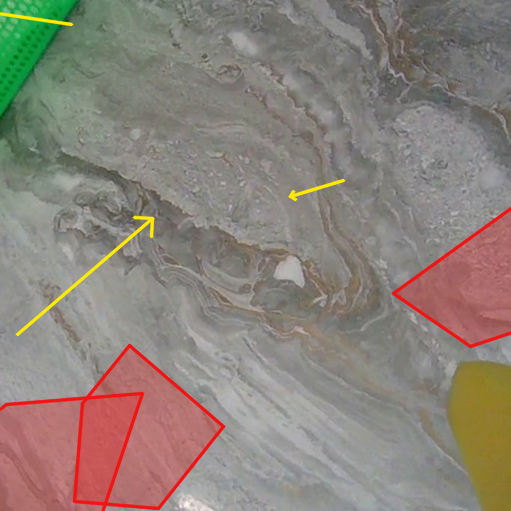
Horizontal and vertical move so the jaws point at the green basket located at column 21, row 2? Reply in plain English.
15.1 centimetres left and 3.6 centimetres up in the end effector's frame.
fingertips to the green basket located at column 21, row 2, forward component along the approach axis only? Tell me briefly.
Approximately 41.1 centimetres.
